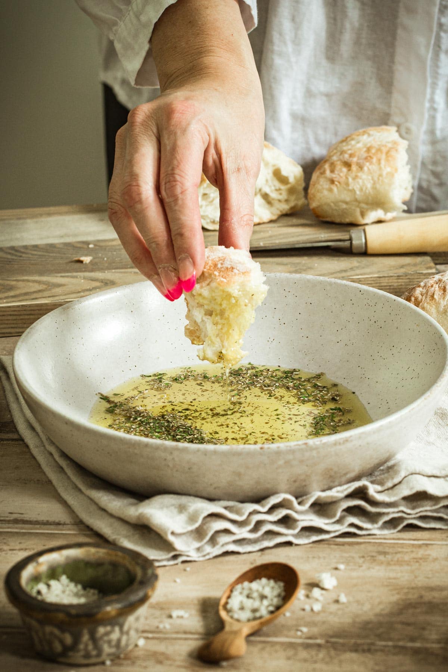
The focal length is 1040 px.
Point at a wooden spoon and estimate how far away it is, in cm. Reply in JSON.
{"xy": [242, 628], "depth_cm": 38.1}
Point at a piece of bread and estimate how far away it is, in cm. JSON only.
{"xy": [224, 304], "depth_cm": 52.2}
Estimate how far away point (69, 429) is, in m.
0.440
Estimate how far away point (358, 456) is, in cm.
43.3
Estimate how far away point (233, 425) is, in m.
0.517
